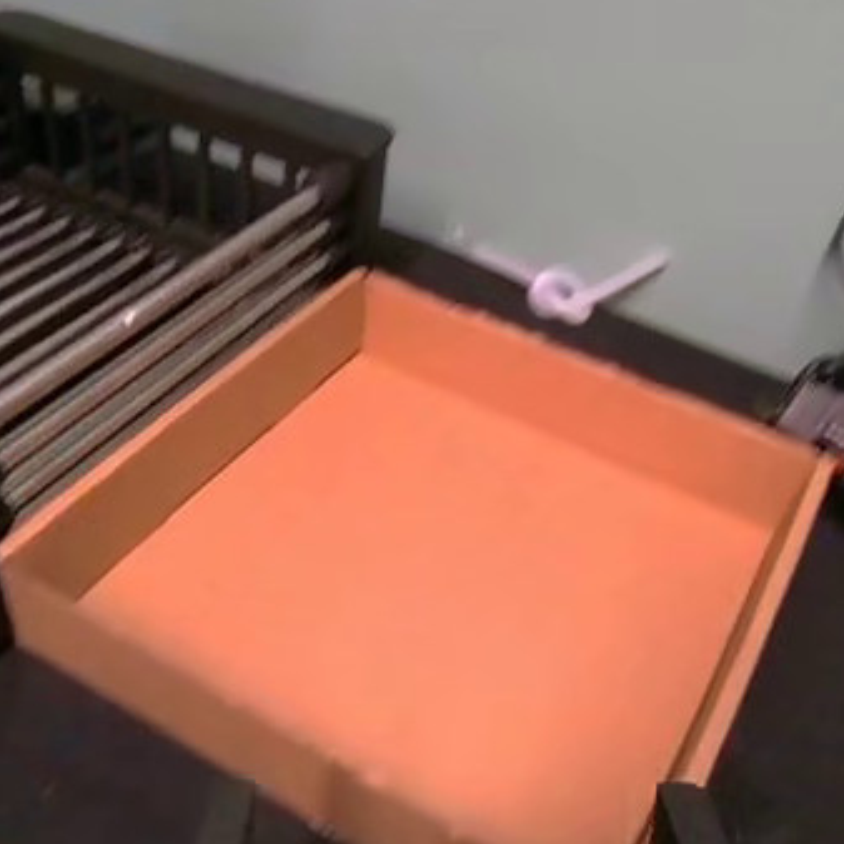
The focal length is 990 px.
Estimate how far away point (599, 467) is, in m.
0.393
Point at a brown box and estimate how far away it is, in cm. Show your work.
Position in the image: (447, 577)
Opposite edges: (168, 411), (725, 733)
Size in pixels = sqrt((725 - 168)^2 + (733 - 411)^2) = 643 px
Real size ≈ 20.1 cm
Depth = focal length * real size / size in pixels = 990 * 20.1 / 643 = 30.9 cm
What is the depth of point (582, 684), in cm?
31.4
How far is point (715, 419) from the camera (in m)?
0.362
